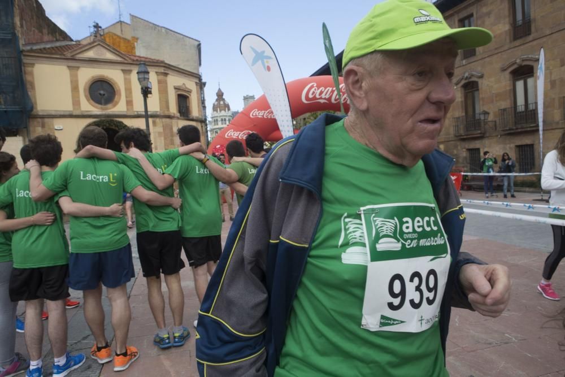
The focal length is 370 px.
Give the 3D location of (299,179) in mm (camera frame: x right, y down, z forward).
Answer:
(52, -28, 1161)

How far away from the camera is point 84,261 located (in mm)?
3035

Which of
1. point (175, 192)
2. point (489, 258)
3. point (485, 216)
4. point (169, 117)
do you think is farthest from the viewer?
point (169, 117)

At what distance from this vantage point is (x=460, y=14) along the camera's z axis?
1984 cm

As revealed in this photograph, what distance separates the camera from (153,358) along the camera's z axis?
3.31 metres

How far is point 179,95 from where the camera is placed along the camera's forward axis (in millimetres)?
25703

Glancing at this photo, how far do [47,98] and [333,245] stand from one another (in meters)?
25.4

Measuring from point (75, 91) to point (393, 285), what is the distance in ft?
84.1

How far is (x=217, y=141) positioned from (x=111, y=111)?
51.6ft

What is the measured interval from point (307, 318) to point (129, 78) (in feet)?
83.6

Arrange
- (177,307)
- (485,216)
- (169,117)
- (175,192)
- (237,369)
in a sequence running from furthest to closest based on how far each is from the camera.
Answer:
(169,117)
(175,192)
(485,216)
(177,307)
(237,369)

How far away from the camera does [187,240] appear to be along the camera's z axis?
12.3 ft

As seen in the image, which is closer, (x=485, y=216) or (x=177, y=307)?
(x=177, y=307)

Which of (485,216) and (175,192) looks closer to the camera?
(485,216)

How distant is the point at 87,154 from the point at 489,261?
5.32m

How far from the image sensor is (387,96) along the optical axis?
3.83 ft

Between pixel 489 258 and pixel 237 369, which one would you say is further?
pixel 489 258

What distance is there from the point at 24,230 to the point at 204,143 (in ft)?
98.8

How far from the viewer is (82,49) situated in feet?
74.0

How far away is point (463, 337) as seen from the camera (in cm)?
332

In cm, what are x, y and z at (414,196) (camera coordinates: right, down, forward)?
(45, 3, 127)

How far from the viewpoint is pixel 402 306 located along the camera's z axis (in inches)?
46.6

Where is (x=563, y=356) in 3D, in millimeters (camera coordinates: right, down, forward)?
(2203, 1318, 2934)
